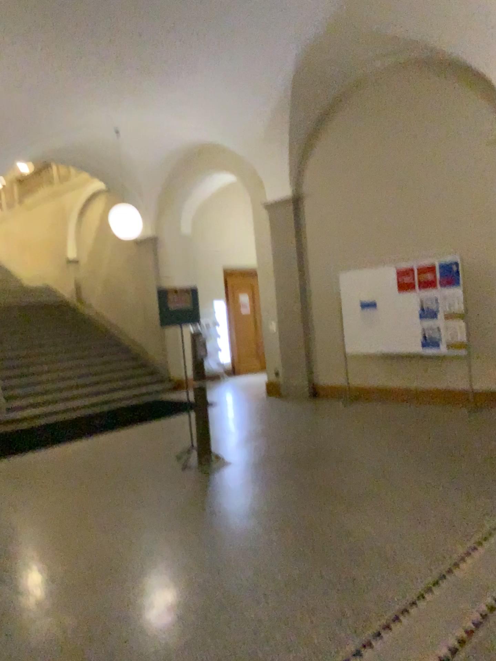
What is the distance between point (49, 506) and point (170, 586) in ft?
6.11

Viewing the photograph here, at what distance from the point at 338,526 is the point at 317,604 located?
0.94m

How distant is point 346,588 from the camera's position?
2.82 m

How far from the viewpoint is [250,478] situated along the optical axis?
188 inches

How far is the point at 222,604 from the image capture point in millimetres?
2762

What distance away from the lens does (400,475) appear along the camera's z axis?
4.48m

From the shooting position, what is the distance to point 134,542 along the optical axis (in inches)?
142

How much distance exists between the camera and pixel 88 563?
3.35 m

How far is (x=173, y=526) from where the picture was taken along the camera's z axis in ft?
12.5

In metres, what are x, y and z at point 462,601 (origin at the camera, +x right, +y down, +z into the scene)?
(1.03, 1.34, 2.65)

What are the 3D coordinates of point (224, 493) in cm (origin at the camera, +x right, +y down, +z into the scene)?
(-18, 136, 443)

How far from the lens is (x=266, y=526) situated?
3.69 m

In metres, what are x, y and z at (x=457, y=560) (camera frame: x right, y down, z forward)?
(1.16, 1.31, 3.04)

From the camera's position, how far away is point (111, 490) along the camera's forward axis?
472 centimetres
